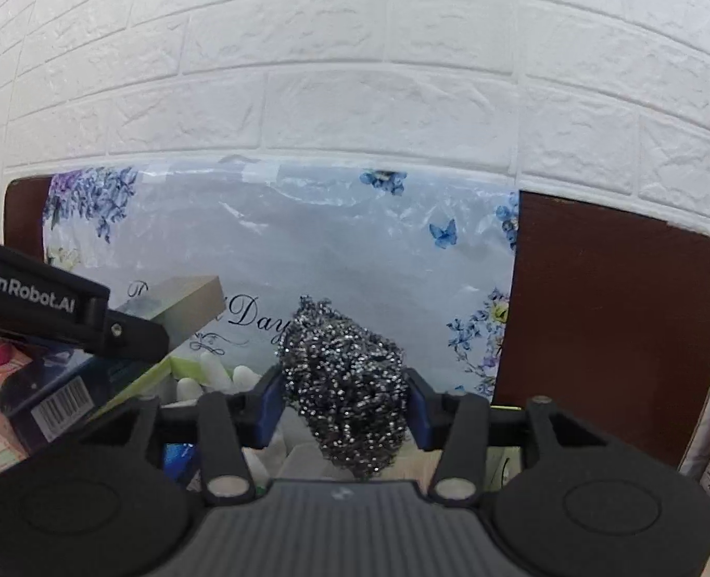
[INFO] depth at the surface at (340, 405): 0.121 meters
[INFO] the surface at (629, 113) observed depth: 0.219 meters
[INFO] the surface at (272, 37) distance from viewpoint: 0.272 meters
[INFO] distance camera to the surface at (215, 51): 0.285 meters
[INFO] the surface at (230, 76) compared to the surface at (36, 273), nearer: the surface at (36, 273)
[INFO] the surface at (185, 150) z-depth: 0.308 meters
